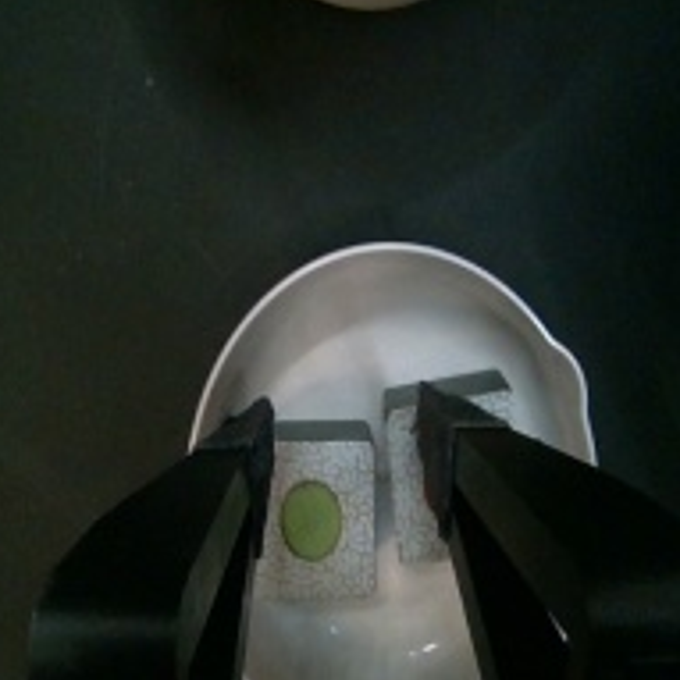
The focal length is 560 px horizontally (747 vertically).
Input: How far from the camera would you say the spot at (432,30) is?
(a) 7in
(b) 11in
Output: (a)
Input: Now find how far the spot at (614,453) is from the spot at (635,8). (in inches)
Output: 4in
Input: So how far away from us is the spot at (457,240) in this picture?
(a) 7in
(b) 13in
Output: (a)
Input: How far is it from the spot at (578,58) over to the spot at (646,97) in inches?
Output: 1in
Input: i need the depth for the spot at (578,58)
(a) 7in
(b) 4in
Output: (a)
Input: The spot at (535,97) — depth?
(a) 11in
(b) 7in
Output: (b)
